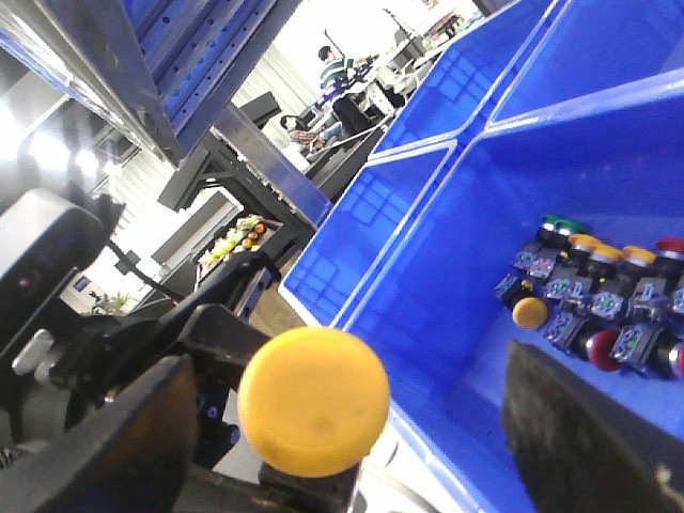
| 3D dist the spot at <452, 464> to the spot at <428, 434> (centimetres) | 5.4 |
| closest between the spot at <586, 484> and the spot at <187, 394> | spot at <586, 484> |
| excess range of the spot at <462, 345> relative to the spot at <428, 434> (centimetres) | 26.5 |
